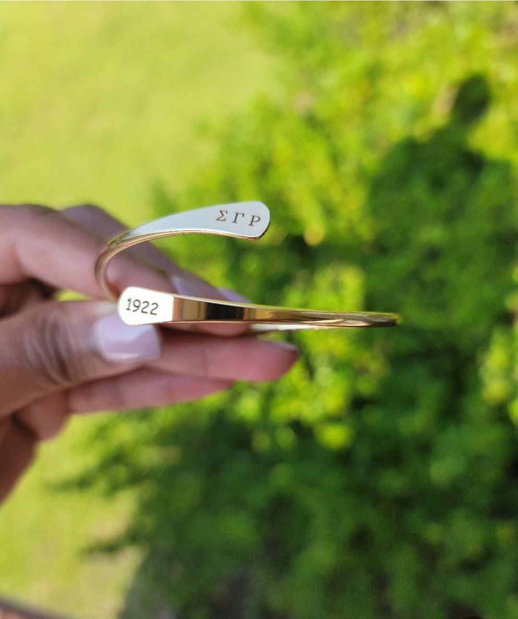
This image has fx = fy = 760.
Operator: Please, the length of the bracelet seen at (x=217, y=310)? Give it in cm.
Robot: 6 cm
Operator: The bracelet seen at (x=217, y=310) is how far from the camera? Give it in cm.
Robot: 15 cm
